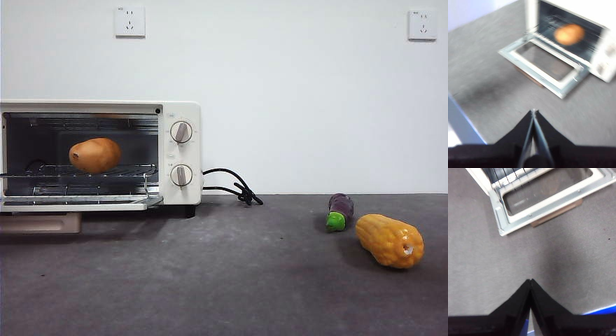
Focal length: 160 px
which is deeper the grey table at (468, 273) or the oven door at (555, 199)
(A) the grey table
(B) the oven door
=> A
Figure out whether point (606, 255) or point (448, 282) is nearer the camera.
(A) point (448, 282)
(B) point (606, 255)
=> B
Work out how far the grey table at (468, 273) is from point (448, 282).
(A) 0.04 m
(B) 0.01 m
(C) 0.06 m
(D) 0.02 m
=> C
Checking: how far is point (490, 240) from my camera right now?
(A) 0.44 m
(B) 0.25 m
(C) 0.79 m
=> A
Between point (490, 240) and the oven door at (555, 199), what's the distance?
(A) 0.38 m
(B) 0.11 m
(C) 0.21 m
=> C
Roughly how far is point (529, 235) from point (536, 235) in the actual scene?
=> 0.02 m
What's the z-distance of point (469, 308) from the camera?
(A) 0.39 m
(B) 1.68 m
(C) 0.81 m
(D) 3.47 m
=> A
